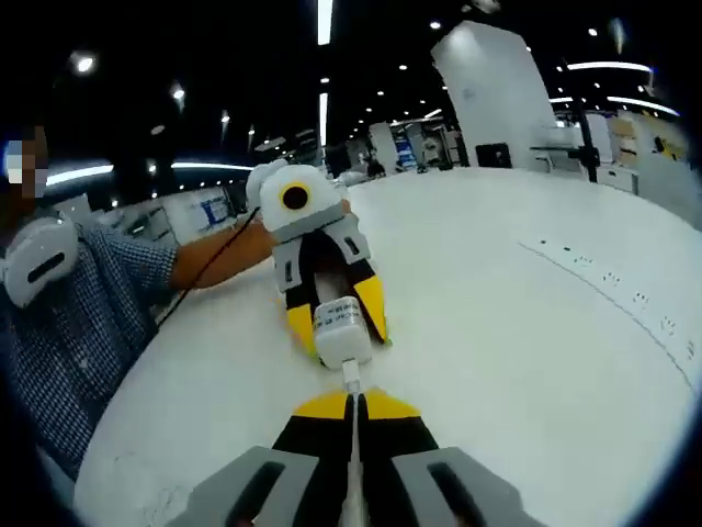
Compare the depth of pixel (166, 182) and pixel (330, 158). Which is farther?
pixel (330, 158)
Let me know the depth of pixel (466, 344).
154 millimetres
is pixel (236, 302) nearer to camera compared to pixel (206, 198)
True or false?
true
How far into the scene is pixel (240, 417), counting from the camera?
139 millimetres
